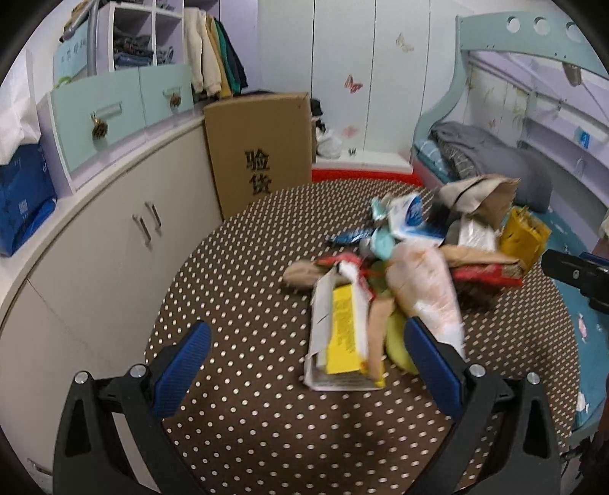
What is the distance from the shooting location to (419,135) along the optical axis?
55.29 inches

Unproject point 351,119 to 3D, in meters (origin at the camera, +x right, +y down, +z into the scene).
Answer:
(0.319, -0.926, 1.402)

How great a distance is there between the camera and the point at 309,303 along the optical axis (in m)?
0.221

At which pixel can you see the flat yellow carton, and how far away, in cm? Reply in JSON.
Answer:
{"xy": [343, 335], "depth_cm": 14.8}

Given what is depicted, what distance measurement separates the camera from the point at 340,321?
6.16 inches

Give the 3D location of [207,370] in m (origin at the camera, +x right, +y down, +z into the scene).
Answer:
(-0.084, 0.099, 0.169)

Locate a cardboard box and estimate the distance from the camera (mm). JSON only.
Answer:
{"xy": [263, 149], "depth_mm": 893}

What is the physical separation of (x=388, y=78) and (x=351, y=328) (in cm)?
168.0

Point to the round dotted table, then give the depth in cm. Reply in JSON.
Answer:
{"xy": [247, 305], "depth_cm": 21.9}

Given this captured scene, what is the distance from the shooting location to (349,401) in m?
0.152

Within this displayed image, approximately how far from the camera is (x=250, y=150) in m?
0.895

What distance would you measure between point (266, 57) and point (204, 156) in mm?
879

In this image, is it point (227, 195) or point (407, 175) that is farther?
point (407, 175)

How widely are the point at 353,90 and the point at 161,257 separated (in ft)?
4.859

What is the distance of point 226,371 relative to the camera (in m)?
0.170

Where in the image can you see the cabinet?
(95, 244)

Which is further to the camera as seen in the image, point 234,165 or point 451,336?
point 234,165

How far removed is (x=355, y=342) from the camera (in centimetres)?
14.1

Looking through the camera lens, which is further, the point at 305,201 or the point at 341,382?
the point at 305,201

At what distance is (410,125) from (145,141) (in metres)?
1.628

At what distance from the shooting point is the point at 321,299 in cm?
18.2
